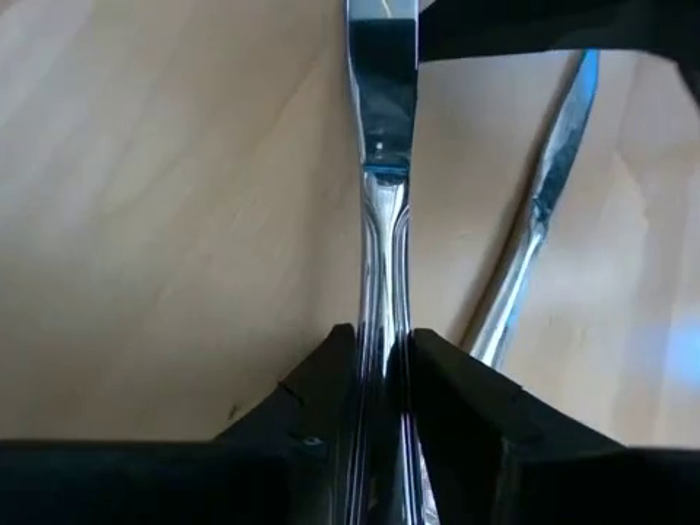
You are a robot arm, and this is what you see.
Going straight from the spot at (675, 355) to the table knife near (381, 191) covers 224 mm.
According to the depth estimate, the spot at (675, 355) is 250 mm from the camera.
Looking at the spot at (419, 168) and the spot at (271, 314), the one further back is the spot at (419, 168).
